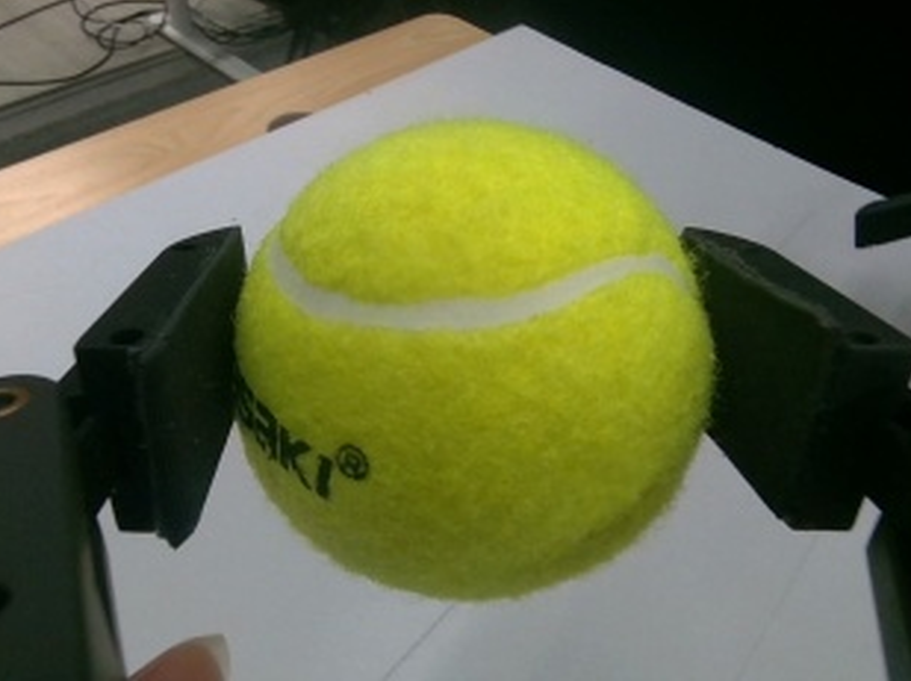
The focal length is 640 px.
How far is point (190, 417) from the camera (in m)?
0.085
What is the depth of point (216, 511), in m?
0.258
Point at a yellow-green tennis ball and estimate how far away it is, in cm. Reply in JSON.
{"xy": [476, 349], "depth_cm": 7.6}
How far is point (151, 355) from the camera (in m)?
0.076
